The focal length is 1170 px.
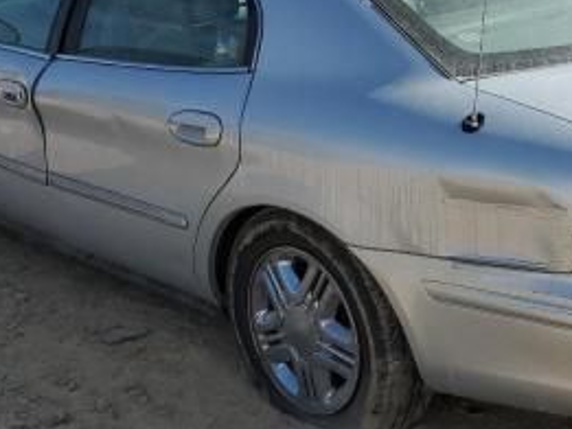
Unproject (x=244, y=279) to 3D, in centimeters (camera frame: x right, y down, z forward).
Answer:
(-12, 19, 344)

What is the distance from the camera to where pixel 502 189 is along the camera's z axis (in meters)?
2.60

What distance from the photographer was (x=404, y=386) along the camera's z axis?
308 centimetres

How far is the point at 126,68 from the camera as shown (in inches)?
146

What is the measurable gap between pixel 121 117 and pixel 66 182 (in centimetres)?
47

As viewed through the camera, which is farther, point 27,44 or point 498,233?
point 27,44

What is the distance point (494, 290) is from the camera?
105 inches

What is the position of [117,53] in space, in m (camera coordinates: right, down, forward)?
(-0.54, -0.52, 3.79)

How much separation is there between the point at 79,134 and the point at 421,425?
1.46 m

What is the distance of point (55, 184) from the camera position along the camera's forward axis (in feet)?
13.4

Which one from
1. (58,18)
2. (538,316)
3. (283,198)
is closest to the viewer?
(538,316)

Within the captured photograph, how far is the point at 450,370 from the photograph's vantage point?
9.42ft

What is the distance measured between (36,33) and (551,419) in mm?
2226

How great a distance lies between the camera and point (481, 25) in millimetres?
3037

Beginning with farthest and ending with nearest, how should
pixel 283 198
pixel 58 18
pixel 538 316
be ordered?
pixel 58 18
pixel 283 198
pixel 538 316

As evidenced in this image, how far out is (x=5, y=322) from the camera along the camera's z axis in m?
4.26

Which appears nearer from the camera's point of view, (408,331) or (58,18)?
(408,331)

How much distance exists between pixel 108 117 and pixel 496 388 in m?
1.57

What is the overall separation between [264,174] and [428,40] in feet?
1.89

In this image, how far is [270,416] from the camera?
11.4ft

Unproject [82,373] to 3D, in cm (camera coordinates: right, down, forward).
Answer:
(-64, 50, 385)

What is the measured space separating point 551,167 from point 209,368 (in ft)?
5.39

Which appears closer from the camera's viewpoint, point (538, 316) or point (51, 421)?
point (538, 316)
